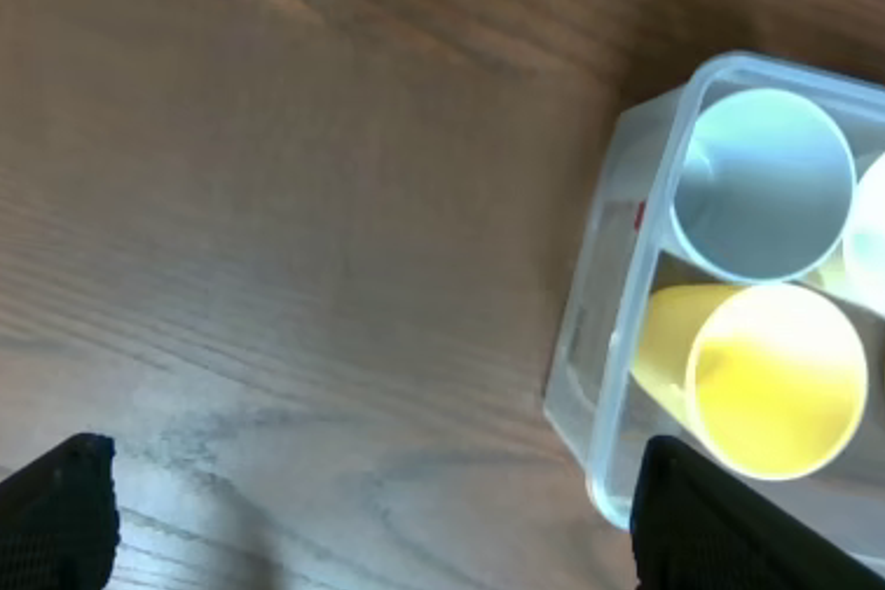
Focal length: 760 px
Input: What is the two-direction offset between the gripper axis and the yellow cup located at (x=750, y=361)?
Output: You'd move 0.168 m to the right and 0.132 m down.
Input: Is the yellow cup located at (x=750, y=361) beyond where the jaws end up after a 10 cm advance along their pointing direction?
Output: Yes
